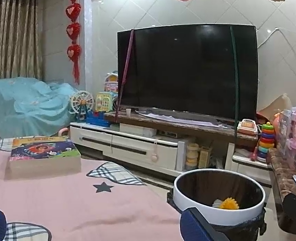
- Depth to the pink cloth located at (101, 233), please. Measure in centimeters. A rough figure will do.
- It's roughly 28 cm from the lens.
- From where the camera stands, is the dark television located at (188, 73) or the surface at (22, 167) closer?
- The surface at (22, 167) is closest.
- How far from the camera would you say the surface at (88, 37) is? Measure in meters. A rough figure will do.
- Depth: 2.24 m.
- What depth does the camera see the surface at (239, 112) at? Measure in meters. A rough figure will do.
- It's 1.44 m away.
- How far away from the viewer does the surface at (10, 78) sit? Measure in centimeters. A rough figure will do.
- 224 cm, roughly.
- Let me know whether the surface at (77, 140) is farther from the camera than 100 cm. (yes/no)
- Yes.
